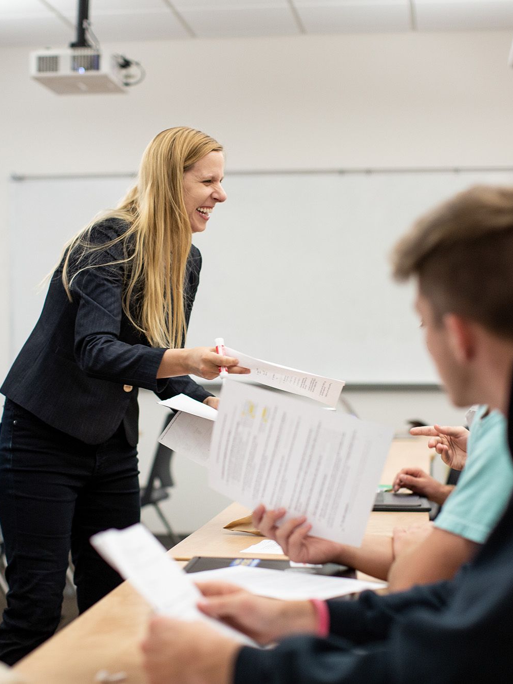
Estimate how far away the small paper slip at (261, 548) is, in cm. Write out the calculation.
Endpoints: (239, 551), (283, 553)
True span ≈ 7.8 cm
Apparent span = √((283 - 239)² + (553 - 551)²) = 44 px
Focal length ≈ 850 px
Depth = focal length × true span / apparent span = 850 × 7.8 / 44 = 150.7 cm
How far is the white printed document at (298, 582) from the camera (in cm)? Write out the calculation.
Endpoints: (189, 574), (383, 586)
True span ≈ 26.6 cm
Apparent span = √((383 - 189)² + (586 - 574)²) = 194 px
Depth = focal length × true span / apparent span = 850 × 26.6 / 194 = 116.5 cm
